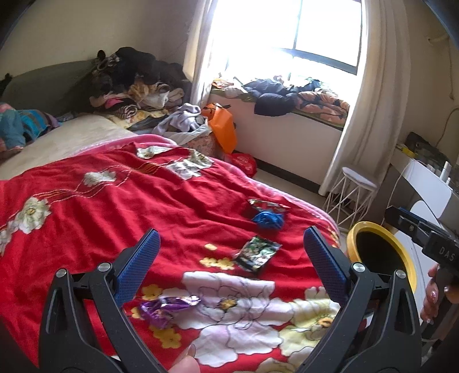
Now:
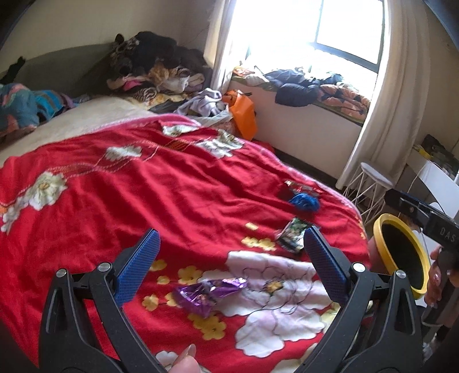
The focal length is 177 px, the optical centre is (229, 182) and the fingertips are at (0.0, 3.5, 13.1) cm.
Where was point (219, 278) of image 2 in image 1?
[175, 296]
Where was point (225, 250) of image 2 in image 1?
[183, 270]
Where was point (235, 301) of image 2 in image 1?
[190, 316]
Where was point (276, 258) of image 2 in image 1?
[231, 278]
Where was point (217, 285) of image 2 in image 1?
[172, 302]
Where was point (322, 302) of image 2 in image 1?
[280, 319]
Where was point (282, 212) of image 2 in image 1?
[244, 231]
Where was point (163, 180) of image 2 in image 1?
[132, 204]
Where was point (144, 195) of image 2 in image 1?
[115, 220]
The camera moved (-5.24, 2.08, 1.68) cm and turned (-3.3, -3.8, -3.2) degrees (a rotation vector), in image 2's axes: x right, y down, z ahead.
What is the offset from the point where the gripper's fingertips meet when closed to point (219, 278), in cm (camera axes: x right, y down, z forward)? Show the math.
In image 1: (175, 296)
Lens distortion: too large to triangulate
Depth by eye: about 18.9 cm
Right of the camera: about -1.2 cm
Down from the camera: about 11.5 cm
From the fingertips = (right, down, depth) - fingertips = (-1.2, 11.5, 18.9) - (0.0, 3.5, 13.1) = (-1.2, 8.0, 5.8) cm
Between the fingers? no
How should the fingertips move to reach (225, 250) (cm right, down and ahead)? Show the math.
In image 1: (183, 270)
Lens distortion: too large to triangulate
Depth by eye: about 21.3 cm
Right of the camera: about -0.4 cm
Down from the camera: about 8.5 cm
From the fingertips = (right, down, depth) - fingertips = (-0.4, 8.5, 21.3) - (0.0, 3.5, 13.1) = (-0.4, 5.0, 8.2) cm
Between the fingers? no
